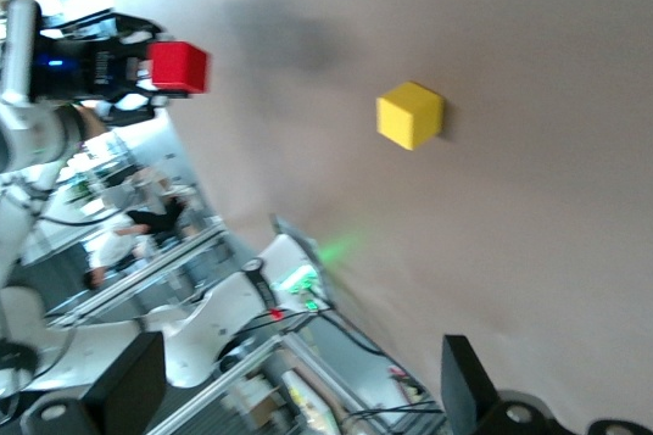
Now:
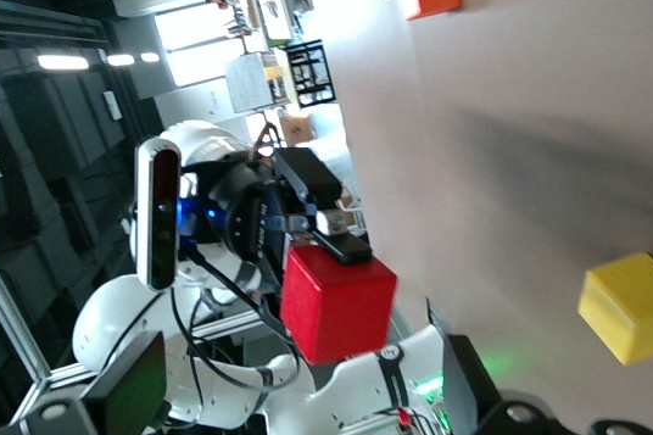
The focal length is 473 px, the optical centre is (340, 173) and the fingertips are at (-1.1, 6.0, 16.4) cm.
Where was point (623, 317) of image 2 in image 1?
[403, 114]
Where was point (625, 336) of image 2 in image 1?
[407, 126]
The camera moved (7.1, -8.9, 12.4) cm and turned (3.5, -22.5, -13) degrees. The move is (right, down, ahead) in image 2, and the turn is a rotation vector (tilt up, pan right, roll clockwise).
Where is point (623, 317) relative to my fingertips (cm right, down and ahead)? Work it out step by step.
Match in image 1: (403, 114)
Lens distortion: small
Without the rotation = (403, 114) rotated by (-3.5, 22.5, 13) degrees = (622, 178)
Disparity in y = 178 − 317 = -139 px
Pixels from centre = 178 − 173 = 5 px
Depth = (focal length × move down − pixels from centre × move ahead) / disparity = (473 × (-8.9) − 5 × 12.4) / (-139) = (-4209.7 − 62) / (-139) = -4271.7 / (-139) = 30.7 cm
Right of the camera ≈ 18.6 cm
Down from the camera ≈ 9.4 cm
Offset = (right, down, depth) − fingertips = (18.6, 9.4, 30.7) − (-1.1, 6.0, 16.4) = (19.7, 3.4, 14.3) cm
Would closing now pinch that exact spot? no
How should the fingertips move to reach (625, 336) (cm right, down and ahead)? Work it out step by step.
Match in image 1: (407, 126)
Lens distortion: small
Without the rotation = (407, 126) rotated by (-3.5, 22.5, 13) degrees = (624, 192)
Disparity in y = 192 − 336 = -144 px
Pixels from centre = 192 − 173 = 19 px
Depth = (focal length × move down − pixels from centre × move ahead) / disparity = (473 × (-8.9) − 19 × 12.4) / (-144) = (-4209.7 − 235.6) / (-144) = -4445.3 / (-144) = 30.9 cm
Right of the camera ≈ 18.9 cm
Down from the camera ≈ 10.8 cm
Offset = (right, down, depth) − fingertips = (18.9, 10.8, 30.9) − (-1.1, 6.0, 16.4) = (20.0, 4.8, 14.5) cm
Would closing now pinch that exact spot? no
